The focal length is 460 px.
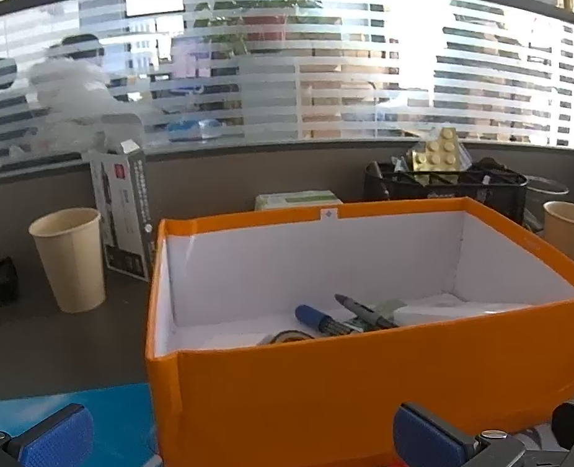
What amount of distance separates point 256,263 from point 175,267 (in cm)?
6.9

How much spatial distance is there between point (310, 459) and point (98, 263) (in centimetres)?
31.1

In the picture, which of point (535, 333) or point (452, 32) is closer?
point (535, 333)

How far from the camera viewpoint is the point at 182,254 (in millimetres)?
381

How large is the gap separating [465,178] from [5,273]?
22.25 inches

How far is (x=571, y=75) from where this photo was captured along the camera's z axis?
1.929ft

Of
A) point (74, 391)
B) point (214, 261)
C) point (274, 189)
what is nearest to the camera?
point (74, 391)

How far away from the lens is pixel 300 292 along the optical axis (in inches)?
16.40

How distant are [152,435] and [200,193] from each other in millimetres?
320

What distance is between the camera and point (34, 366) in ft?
1.14

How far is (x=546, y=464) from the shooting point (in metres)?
0.07

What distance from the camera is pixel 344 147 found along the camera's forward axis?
22.01 inches

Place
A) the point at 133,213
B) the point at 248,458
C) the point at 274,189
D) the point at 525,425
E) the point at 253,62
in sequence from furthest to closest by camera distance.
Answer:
the point at 274,189
the point at 253,62
the point at 133,213
the point at 525,425
the point at 248,458

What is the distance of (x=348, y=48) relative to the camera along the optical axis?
52.5 cm

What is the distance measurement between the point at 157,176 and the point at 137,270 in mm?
112

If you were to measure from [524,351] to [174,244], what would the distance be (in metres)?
0.28

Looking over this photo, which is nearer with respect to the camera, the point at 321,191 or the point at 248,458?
the point at 248,458

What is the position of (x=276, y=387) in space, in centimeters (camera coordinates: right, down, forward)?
(-0.5, 7.3, 21.0)

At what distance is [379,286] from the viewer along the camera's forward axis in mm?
432

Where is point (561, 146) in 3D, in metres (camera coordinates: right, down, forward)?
(0.428, -0.148, 0.624)

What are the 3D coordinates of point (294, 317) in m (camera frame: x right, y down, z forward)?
(0.007, 0.076, 0.419)

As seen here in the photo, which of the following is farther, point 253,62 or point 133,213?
point 253,62

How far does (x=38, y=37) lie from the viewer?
0.45 m
